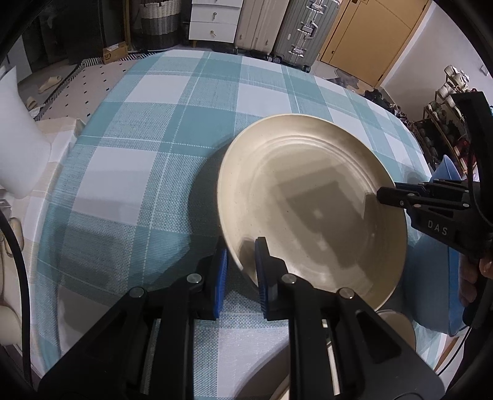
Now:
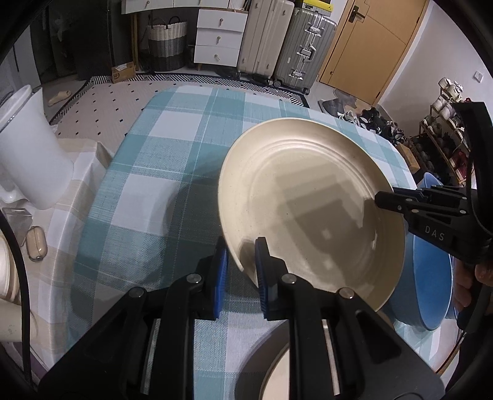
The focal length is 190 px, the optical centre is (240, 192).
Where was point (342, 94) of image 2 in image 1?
[343, 75]
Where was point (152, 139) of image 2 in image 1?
[127, 106]
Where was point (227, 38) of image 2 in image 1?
[224, 14]
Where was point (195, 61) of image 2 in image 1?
[190, 38]
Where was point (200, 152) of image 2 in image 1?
[184, 116]
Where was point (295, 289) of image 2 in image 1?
on the gripper
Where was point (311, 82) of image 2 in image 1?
[312, 60]
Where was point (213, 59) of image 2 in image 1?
[209, 35]
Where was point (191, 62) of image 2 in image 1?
[185, 39]
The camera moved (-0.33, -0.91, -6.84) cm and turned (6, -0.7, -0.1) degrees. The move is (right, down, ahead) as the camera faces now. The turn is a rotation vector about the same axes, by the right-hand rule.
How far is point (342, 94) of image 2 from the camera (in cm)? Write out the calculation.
In image 1: (343, 75)
Lens distortion: too large to triangulate
Estimated depth ~ 204.5 cm
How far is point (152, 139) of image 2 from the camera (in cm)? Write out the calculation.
In image 1: (127, 106)
Lens distortion: too large to triangulate
Estimated depth ~ 29.9 cm
